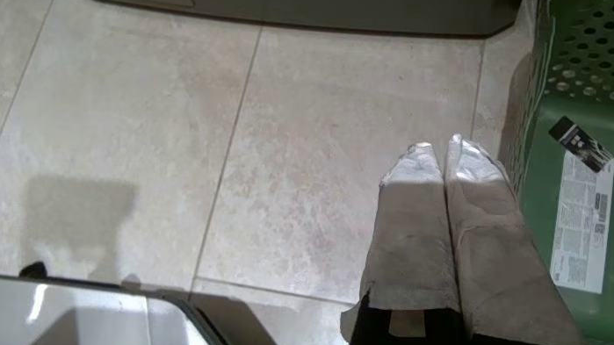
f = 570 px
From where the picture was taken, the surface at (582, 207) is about 28.8 inches away.
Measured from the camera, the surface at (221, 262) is 30.9 inches away.
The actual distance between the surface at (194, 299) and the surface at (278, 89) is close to 12.5 inches.
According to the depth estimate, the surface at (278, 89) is 33.7 inches from the camera.
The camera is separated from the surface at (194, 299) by 30.5 inches.
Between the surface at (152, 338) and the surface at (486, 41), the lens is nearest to the surface at (152, 338).
